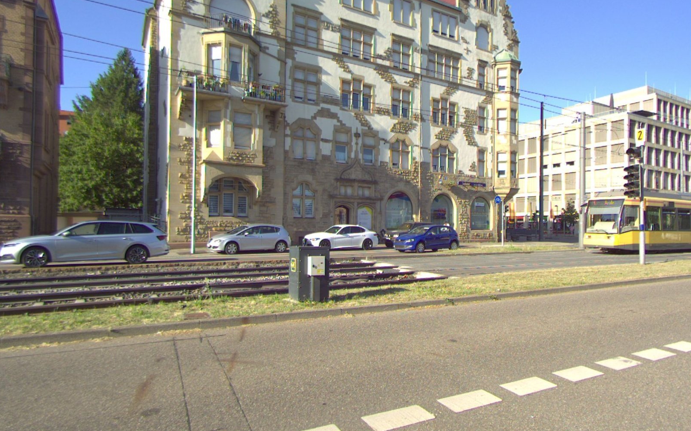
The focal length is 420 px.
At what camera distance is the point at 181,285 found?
9739 mm

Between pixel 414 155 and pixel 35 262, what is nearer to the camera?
pixel 35 262

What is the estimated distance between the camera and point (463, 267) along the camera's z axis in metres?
12.5

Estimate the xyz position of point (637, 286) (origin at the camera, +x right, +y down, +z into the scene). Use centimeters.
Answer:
(641, 150, 899)

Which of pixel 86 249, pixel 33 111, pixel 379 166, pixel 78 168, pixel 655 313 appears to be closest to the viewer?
pixel 655 313

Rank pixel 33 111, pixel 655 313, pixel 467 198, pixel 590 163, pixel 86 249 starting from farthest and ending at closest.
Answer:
1. pixel 590 163
2. pixel 467 198
3. pixel 33 111
4. pixel 86 249
5. pixel 655 313

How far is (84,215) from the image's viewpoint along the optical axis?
4314cm

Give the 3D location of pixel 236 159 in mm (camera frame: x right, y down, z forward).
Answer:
(-6170, -3061, 24457)

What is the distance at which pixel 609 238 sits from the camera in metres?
21.2

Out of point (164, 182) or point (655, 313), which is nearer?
point (655, 313)

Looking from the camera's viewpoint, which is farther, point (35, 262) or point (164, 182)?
point (164, 182)

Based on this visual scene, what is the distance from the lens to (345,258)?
1585 cm

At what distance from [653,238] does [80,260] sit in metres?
26.6

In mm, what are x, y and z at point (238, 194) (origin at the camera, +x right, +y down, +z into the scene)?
(-6532, -1259, 26346)

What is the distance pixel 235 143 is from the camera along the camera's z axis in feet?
81.6

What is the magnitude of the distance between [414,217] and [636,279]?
22457 millimetres

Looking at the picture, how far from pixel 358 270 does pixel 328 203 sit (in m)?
16.0

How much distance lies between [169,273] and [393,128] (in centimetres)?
2223

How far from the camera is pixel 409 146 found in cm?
3215

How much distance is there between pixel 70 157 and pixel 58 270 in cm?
3430

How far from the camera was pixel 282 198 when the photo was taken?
2731 cm

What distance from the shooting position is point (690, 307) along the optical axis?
23.2 feet

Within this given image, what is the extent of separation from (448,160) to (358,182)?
29.5 feet
